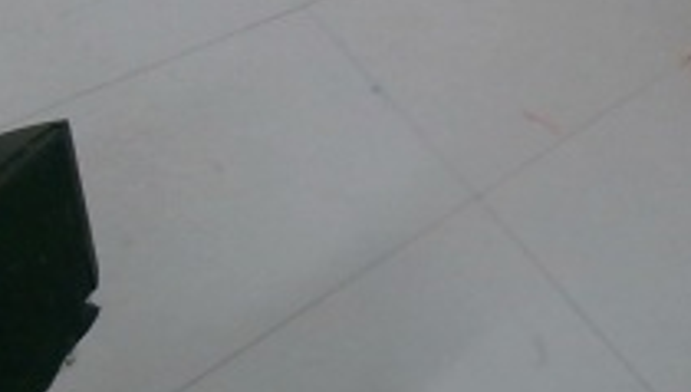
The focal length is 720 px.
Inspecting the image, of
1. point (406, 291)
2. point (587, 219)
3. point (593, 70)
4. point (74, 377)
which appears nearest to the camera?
point (74, 377)

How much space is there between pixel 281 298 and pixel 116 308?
4.1cm

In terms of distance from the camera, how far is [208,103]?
22.5 cm

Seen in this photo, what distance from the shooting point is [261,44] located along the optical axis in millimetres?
241

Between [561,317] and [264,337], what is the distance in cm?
8.5

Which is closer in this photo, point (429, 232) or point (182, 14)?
point (429, 232)

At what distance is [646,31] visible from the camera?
0.275 metres

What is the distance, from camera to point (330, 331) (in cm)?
19.1

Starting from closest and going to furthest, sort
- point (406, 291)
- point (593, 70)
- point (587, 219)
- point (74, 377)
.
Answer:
1. point (74, 377)
2. point (406, 291)
3. point (587, 219)
4. point (593, 70)

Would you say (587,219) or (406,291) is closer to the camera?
(406,291)

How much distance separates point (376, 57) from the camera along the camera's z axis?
0.246 meters

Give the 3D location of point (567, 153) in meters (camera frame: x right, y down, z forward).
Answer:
(0.075, -0.014, 0.236)

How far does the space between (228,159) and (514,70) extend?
4.23 inches

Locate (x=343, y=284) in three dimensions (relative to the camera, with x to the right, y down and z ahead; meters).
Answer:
(0.000, 0.025, 0.199)

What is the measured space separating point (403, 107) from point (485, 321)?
77 mm

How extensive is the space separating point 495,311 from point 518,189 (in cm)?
4.5

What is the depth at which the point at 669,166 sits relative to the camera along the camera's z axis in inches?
9.46

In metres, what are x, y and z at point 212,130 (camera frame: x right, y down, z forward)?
(-0.039, -0.020, 0.220)

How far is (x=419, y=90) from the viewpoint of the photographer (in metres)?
0.241

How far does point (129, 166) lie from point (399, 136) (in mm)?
82

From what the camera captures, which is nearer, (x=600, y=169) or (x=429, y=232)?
(x=429, y=232)

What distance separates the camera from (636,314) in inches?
8.16

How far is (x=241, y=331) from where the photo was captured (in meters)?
0.187
